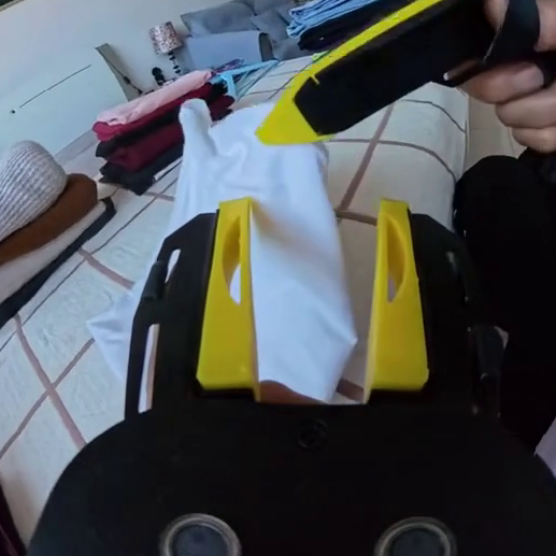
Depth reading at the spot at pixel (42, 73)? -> 148.5 cm
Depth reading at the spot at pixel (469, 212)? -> 36.4 cm
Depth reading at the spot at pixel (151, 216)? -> 54.9 cm
